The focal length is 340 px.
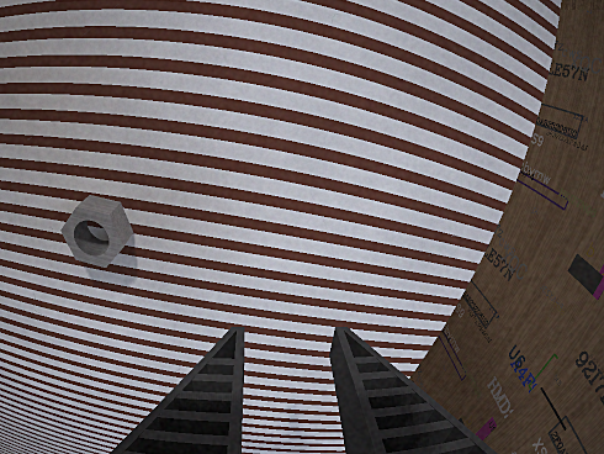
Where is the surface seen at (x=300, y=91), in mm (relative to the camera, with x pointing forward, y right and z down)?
(120, 0, -50)

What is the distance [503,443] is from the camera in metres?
0.393

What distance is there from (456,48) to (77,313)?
222mm

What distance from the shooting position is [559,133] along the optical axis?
1.383 feet

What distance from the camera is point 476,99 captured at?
128 millimetres

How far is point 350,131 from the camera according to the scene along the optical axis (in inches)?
5.08

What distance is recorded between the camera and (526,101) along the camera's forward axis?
5.13 inches

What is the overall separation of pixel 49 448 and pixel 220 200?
1.056ft

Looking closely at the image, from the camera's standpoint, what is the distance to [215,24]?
105 millimetres

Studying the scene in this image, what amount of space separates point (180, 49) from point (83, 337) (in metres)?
0.160

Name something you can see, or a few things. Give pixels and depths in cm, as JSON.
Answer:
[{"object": "nut", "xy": [88, 241], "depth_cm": 12.8}]

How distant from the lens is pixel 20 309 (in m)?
0.145

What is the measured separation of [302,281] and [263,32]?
0.351 ft

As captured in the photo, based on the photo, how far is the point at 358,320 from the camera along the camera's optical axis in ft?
0.563

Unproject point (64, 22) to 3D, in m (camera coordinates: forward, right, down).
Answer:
(0.093, -0.086, -0.082)
